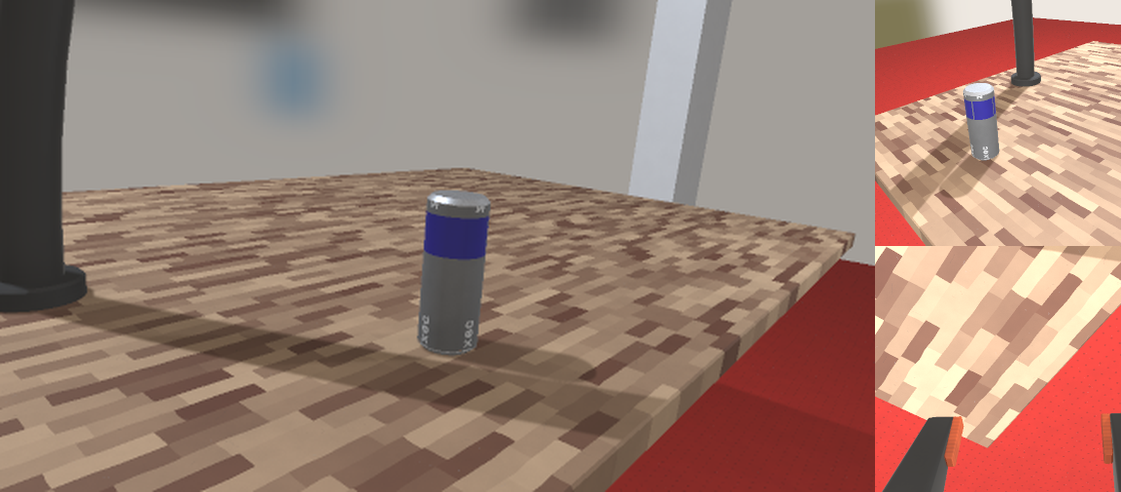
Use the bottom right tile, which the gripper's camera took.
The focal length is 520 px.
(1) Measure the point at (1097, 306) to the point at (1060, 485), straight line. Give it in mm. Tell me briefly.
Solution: As the crow flies, the point at (1097, 306) to the point at (1060, 485) is 1304 millimeters.
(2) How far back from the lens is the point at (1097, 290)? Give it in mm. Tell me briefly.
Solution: Along the camera's viewing axis, the point at (1097, 290) is 521 millimeters out.
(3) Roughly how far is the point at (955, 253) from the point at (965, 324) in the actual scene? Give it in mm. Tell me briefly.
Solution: The distance separating the point at (955, 253) and the point at (965, 324) is roughly 83 millimeters.
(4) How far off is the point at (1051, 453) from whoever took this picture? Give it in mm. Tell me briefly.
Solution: Measured from the camera, the point at (1051, 453) is 1656 millimeters away.
